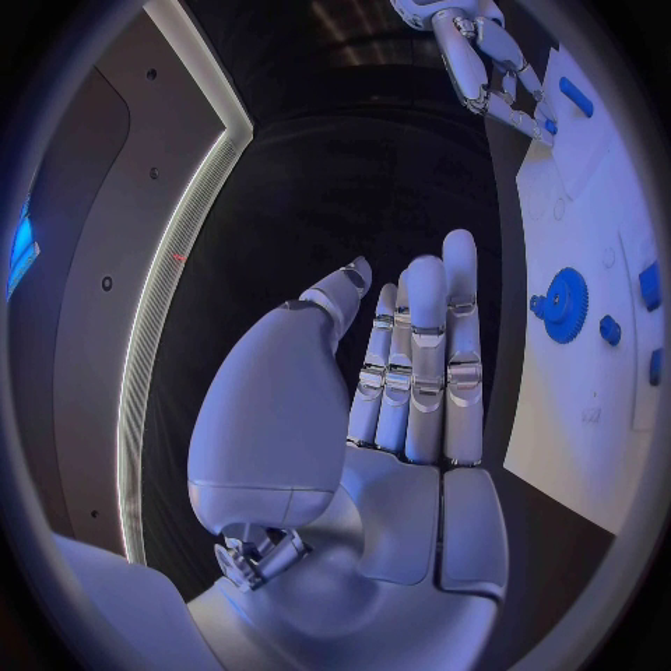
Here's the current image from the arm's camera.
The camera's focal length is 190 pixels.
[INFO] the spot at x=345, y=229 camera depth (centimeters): 73.7
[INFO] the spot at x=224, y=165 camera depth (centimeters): 108.6
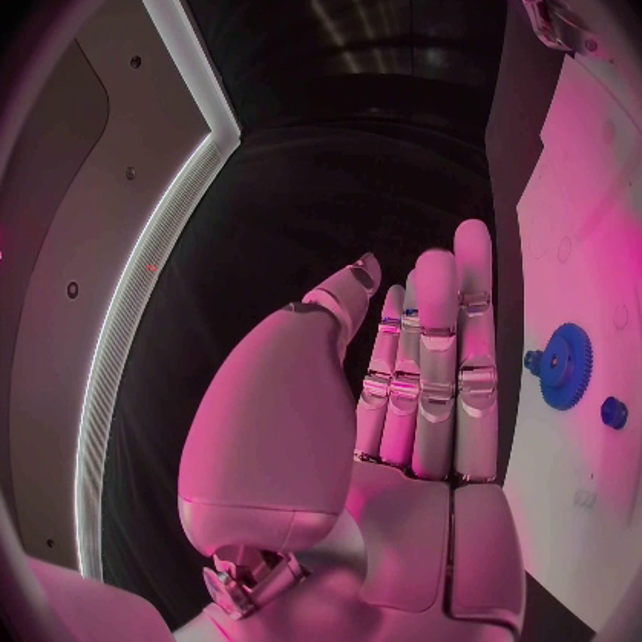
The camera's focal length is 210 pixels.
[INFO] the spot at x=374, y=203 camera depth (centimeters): 79.4
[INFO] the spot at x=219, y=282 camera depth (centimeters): 93.3
